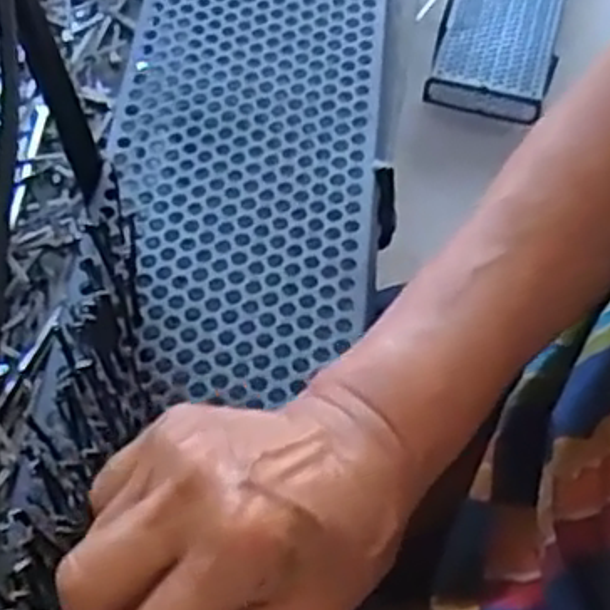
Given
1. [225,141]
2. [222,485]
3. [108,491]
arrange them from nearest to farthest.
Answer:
[222,485] < [108,491] < [225,141]

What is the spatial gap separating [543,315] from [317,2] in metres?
0.289

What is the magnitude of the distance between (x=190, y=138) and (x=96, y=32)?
0.190 m

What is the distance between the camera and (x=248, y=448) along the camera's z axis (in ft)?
1.092

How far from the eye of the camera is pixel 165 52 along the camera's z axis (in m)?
0.572

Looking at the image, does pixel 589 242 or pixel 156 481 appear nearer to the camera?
pixel 156 481

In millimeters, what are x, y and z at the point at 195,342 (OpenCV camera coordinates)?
(-50, 17, 468)

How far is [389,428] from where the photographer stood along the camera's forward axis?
351mm

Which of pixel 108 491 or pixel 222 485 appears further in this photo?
pixel 108 491

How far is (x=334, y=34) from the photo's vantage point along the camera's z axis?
1.894ft

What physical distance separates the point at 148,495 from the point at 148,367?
5.75 inches

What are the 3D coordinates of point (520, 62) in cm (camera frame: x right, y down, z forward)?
(27.9, -31.5, 134.0)

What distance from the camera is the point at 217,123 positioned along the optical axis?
54.9cm

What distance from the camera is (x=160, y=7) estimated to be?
59.4 centimetres

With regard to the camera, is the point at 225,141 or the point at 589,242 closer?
the point at 589,242

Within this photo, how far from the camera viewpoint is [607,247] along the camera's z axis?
1.252 ft

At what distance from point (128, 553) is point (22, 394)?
245 mm

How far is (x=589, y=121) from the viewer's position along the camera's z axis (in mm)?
383

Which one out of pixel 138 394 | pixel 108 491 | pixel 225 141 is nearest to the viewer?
pixel 108 491

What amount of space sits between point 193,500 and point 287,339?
0.166 metres

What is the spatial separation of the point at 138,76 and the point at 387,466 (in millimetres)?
310

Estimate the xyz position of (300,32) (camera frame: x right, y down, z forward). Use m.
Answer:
(-0.003, -0.154, 0.579)

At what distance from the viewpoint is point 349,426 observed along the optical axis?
1.157ft
